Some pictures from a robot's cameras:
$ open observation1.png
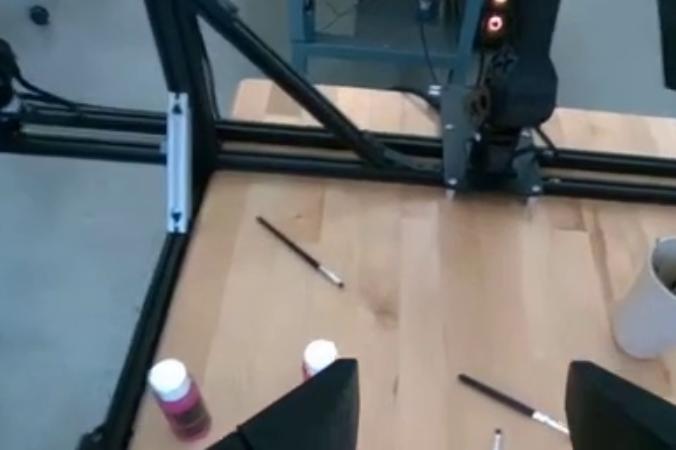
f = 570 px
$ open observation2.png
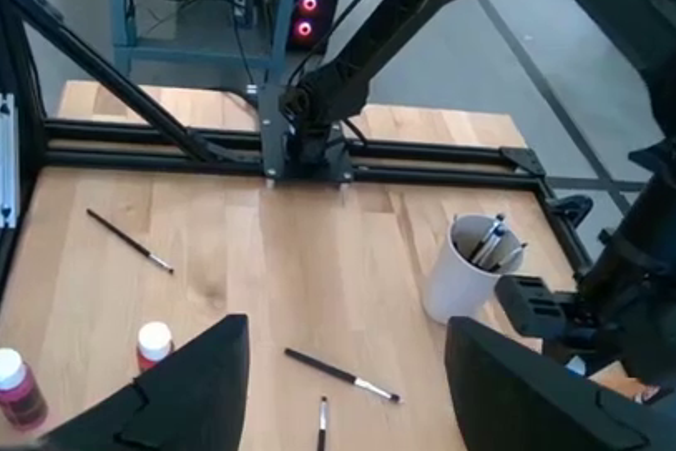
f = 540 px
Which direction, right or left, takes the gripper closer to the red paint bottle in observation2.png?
left
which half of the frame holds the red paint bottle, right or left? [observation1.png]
left
